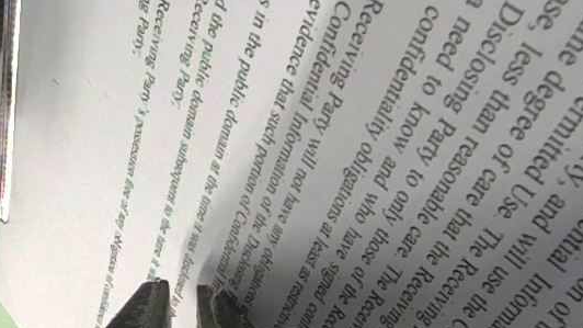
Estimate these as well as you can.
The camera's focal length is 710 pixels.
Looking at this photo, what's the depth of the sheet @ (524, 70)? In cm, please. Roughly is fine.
Approximately 9 centimetres.
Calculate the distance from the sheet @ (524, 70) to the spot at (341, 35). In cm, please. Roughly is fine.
Approximately 3 centimetres.
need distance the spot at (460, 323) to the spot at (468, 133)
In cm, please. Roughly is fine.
Approximately 3 centimetres.
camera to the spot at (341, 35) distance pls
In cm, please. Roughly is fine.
Approximately 11 centimetres.
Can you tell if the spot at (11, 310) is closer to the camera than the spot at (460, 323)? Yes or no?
No.
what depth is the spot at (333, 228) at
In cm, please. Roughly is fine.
Approximately 12 centimetres.
